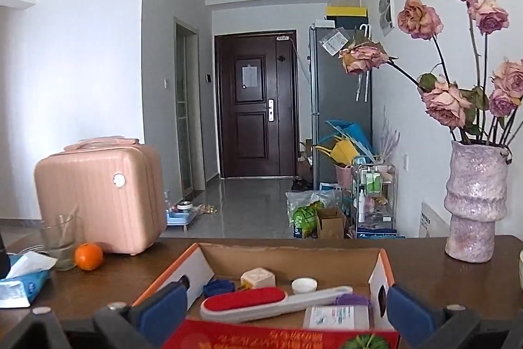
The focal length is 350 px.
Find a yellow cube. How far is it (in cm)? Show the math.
Position in the image: (258, 278)
Edge pixels: (240, 279), (275, 276)
Span in the image = √((275 - 240)² + (279 - 276)²) = 35 px
True span ≈ 5.6 cm
Depth = focal length × true span / span in the image = 350 × 5.6 / 35 = 56.0 cm
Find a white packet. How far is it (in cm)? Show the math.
Position in the image: (337, 318)
Edge pixels: (304, 317), (369, 317)
Span in the image = 369 - 304 = 65 px
True span ≈ 8.0 cm
Depth = focal length × true span / span in the image = 350 × 8.0 / 65 = 43.1 cm
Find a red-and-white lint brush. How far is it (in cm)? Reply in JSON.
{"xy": [254, 301], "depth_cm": 47.8}
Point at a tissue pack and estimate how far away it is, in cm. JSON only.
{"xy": [18, 284], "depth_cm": 45.3}
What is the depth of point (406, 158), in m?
1.912
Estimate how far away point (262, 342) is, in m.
0.364
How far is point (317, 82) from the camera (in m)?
2.938
